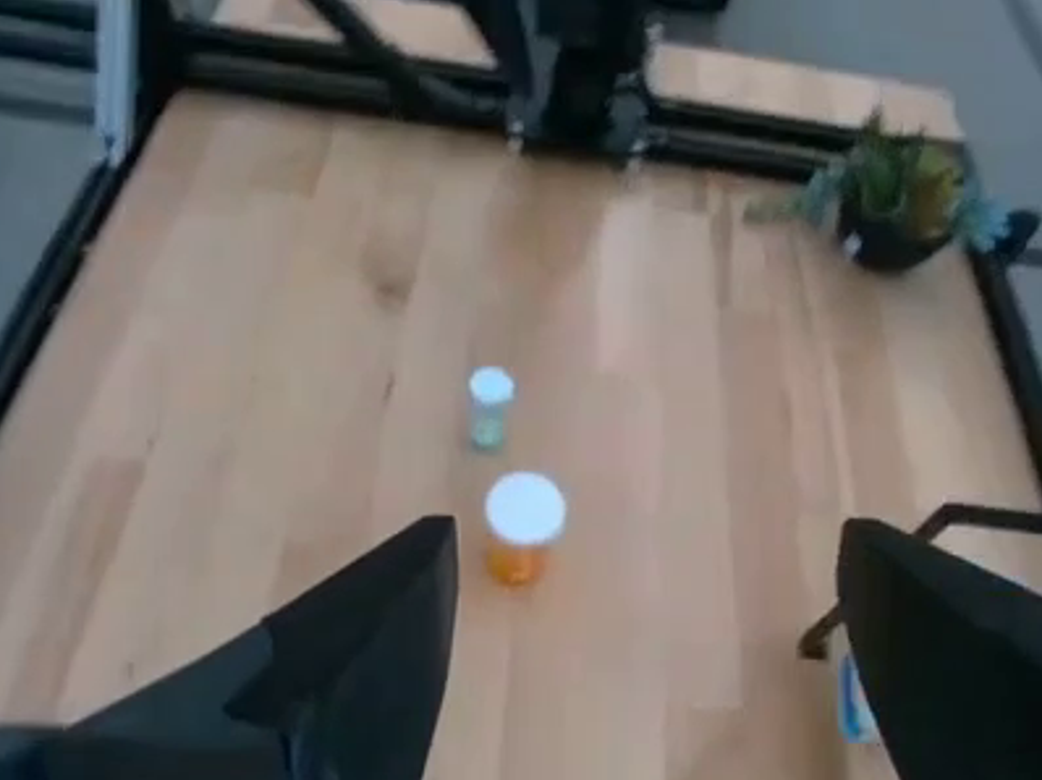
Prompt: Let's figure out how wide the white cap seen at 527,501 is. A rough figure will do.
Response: 44 millimetres.

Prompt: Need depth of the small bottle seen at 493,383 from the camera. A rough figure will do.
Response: 532 millimetres.

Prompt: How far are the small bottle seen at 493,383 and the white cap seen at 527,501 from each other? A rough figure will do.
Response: 87 millimetres.

